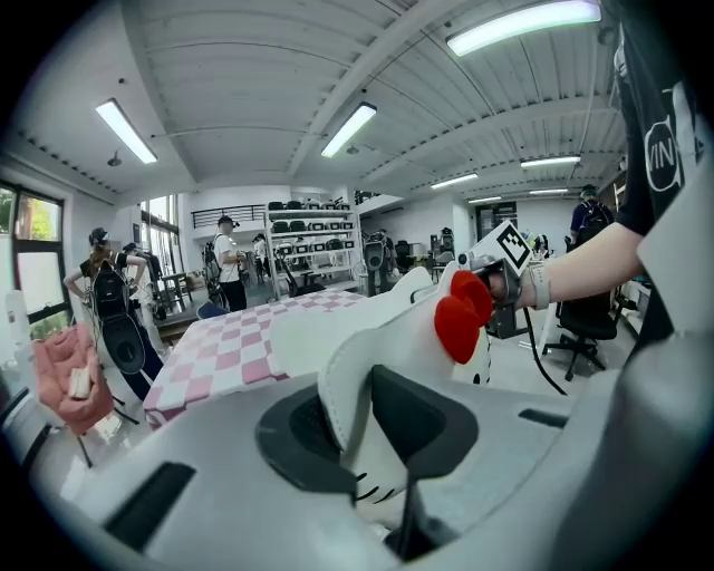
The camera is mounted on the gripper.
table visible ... YES
